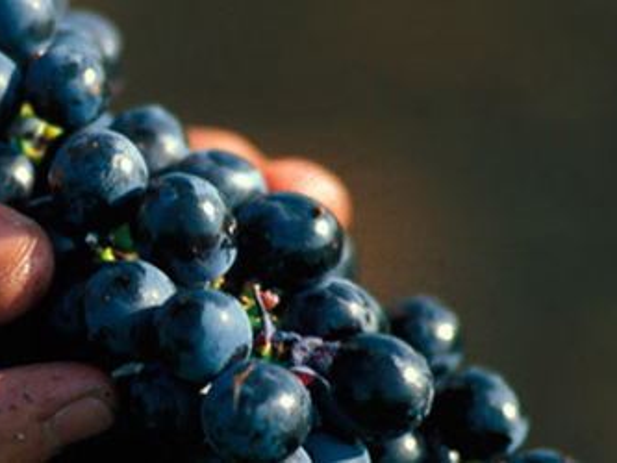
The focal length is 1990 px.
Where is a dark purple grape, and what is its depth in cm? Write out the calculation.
Pixel: (377, 387)
Edge pixels: (323, 406), (428, 371)
Span in the image = sqrt((428 - 323)^2 + (406 - 371)^2) = 111 px
True span: about 1.5 cm
Depth = focal length * true span / span in the image = 1990 * 1.5 / 111 = 26.9 cm
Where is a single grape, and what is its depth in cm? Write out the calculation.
Pixel: (332, 312)
Edge pixels: (275, 308), (382, 312)
Span in the image = sqrt((382 - 275)^2 + (312 - 308)^2) = 107 px
True span: about 1.6 cm
Depth = focal length * true span / span in the image = 1990 * 1.6 / 107 = 29.8 cm
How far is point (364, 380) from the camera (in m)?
0.273
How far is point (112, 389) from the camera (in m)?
0.279
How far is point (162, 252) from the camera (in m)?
0.278
